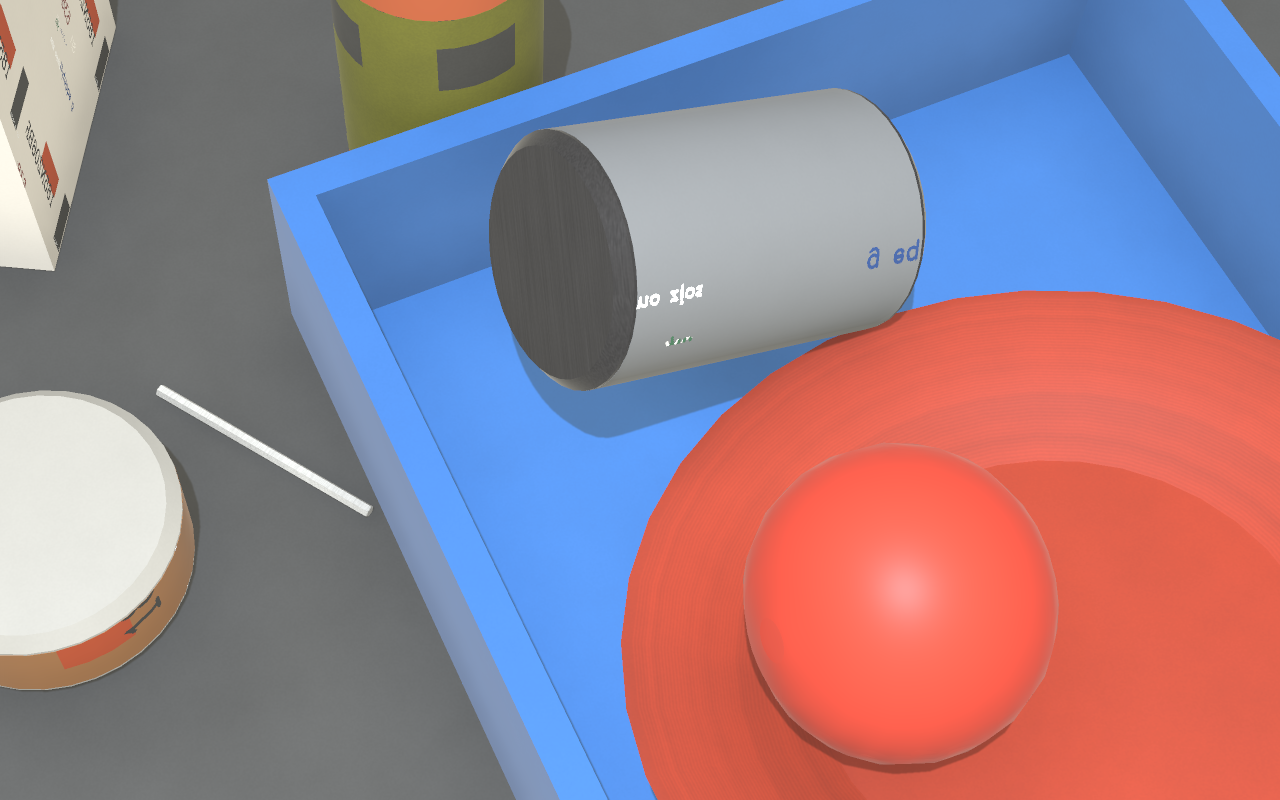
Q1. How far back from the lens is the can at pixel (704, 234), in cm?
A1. Somewhere near 56.8 centimeters.

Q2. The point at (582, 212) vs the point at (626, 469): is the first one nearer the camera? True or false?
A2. True

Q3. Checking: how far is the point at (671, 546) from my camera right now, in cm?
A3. About 60.0 centimeters.

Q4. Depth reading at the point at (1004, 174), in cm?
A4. Maybe 71.8 centimeters.

